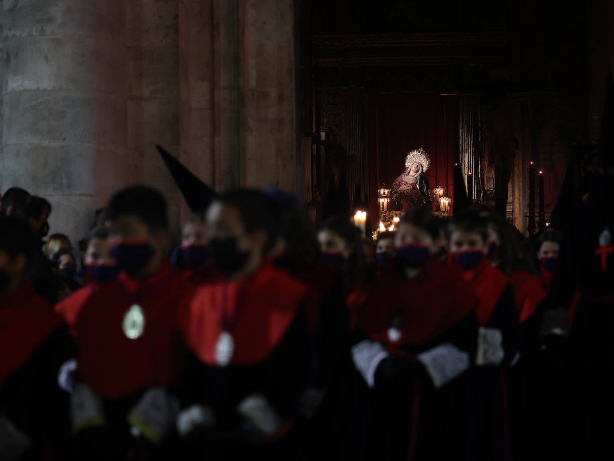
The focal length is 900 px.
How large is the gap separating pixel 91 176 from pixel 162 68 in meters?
1.51

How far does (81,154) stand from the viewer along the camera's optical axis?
23.3 ft

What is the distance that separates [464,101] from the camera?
2207cm

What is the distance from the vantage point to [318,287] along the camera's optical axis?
11.7 ft

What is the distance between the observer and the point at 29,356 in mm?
3135

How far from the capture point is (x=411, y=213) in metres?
3.80

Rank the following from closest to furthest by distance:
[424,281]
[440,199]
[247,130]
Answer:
[424,281], [247,130], [440,199]

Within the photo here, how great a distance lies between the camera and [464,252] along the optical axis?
4040 millimetres

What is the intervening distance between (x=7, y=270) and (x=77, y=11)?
4390 mm

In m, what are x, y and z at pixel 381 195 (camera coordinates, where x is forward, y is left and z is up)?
(21.77, -1.80, 0.85)

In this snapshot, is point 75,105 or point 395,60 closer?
point 75,105

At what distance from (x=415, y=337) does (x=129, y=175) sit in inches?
180

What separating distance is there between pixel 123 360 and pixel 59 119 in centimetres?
446

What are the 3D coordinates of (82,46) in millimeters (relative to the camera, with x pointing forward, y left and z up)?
(7149, 1779, 1454)

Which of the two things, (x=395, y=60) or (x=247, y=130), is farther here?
(x=395, y=60)

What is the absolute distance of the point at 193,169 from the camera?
8.92 meters

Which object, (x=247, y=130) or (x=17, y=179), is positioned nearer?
(x=17, y=179)

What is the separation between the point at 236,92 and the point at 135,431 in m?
6.85

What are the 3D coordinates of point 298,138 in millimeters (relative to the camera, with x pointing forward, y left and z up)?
(10344, 92, 1056)

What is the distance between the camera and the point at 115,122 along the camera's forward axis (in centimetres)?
735

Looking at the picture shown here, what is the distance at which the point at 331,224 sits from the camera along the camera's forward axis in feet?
14.0

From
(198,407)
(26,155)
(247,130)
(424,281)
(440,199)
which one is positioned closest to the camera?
(198,407)

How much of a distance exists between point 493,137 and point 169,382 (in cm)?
1633
